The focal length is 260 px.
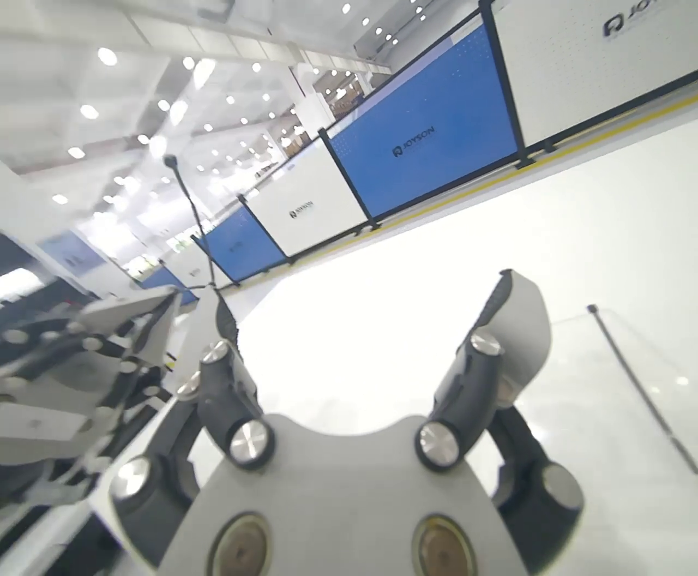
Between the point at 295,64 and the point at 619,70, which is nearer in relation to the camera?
the point at 619,70

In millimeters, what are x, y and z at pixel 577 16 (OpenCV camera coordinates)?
(1168, -1357, 1274)

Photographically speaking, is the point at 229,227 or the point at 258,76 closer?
the point at 229,227

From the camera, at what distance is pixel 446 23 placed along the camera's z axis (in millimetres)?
6295

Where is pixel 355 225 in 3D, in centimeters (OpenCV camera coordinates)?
(3.4, -55.6, 269.1)

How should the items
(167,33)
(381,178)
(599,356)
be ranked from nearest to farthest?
(599,356)
(381,178)
(167,33)

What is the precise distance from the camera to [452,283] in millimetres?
334

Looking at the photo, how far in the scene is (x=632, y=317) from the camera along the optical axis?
188 mm

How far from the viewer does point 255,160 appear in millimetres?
6999

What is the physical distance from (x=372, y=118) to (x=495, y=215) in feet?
7.060

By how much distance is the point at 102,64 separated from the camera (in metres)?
4.460

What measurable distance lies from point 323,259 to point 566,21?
89.78 inches

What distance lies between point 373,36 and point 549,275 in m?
9.731

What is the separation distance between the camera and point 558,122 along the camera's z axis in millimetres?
1663

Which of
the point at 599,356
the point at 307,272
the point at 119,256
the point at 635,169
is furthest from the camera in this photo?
the point at 119,256

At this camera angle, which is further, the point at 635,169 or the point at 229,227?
the point at 229,227

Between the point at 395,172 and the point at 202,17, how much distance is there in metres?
6.565

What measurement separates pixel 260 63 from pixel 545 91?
730.0 centimetres

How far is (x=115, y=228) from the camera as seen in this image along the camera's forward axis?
5563 mm

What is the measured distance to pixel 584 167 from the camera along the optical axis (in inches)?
14.72

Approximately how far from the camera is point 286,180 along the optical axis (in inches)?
103.18

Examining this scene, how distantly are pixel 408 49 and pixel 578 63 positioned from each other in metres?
7.628

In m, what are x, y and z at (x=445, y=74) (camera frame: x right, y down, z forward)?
(0.698, -1.538, 1.876)
